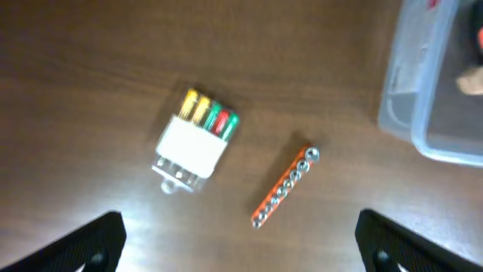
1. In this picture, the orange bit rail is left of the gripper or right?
right
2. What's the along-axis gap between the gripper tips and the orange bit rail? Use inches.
6
